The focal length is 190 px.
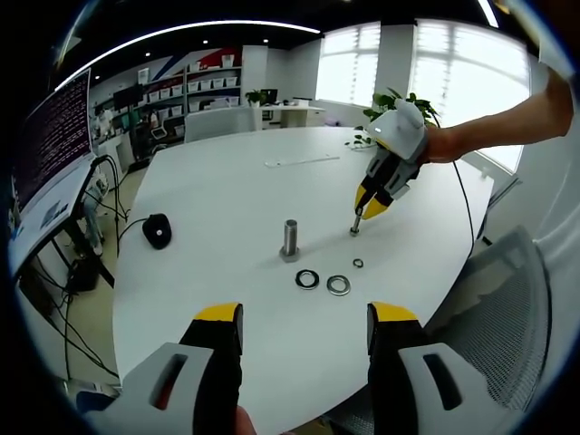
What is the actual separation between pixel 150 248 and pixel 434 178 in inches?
40.63

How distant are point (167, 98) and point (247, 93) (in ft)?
7.192

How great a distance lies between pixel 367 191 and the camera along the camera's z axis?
12.63 inches

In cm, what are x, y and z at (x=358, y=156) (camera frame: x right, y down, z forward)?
(25.8, -28.6, 77.4)

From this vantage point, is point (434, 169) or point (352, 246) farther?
point (434, 169)

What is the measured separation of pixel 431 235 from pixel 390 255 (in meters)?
0.158

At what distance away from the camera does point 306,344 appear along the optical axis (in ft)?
0.649

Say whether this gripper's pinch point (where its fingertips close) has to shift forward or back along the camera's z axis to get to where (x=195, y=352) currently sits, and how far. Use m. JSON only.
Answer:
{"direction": "back", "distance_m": 0.059}

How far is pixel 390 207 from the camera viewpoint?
0.453 meters

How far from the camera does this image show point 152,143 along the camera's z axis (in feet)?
9.513

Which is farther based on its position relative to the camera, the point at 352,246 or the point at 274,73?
the point at 274,73

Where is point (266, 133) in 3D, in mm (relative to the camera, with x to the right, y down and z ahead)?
(-187, -511, 1016)

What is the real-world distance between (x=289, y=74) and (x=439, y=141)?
17.609 ft

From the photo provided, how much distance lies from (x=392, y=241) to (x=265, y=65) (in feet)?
16.540

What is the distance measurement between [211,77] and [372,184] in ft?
15.771

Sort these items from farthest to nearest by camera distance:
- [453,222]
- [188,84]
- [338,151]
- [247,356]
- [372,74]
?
1. [188,84]
2. [372,74]
3. [338,151]
4. [453,222]
5. [247,356]

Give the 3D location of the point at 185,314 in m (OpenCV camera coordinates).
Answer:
(-0.157, 0.128, 0.208)

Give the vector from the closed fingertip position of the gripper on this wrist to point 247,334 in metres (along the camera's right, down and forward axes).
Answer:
(-0.067, 0.081, 0.086)

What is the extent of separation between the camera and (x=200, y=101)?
3320 millimetres

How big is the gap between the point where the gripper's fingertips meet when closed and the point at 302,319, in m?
0.129

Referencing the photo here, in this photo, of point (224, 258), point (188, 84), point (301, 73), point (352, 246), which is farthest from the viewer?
point (301, 73)

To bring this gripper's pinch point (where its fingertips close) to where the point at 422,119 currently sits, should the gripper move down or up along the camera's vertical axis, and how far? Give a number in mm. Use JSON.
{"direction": "up", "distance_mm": 192}

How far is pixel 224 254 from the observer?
30.3 centimetres

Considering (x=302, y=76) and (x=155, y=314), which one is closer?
(x=155, y=314)

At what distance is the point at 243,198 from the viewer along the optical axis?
0.443 m

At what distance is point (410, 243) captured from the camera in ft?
1.154

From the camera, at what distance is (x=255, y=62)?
3.315m
